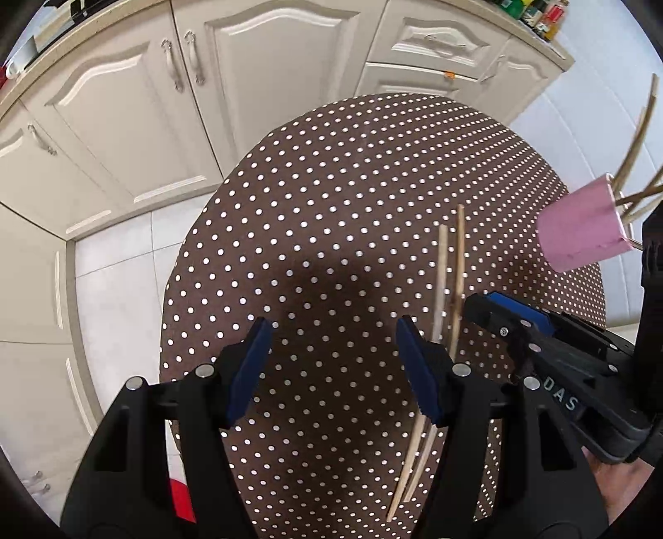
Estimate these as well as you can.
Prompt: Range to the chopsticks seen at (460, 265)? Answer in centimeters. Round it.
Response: 18 centimeters

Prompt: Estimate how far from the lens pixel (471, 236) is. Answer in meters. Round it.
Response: 0.19 meters

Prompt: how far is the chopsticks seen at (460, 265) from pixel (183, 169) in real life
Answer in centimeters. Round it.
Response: 78 centimeters

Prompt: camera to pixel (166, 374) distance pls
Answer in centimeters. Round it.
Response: 13 centimeters

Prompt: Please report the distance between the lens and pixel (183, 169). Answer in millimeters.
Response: 656 millimeters

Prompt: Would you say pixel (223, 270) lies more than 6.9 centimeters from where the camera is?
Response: Yep

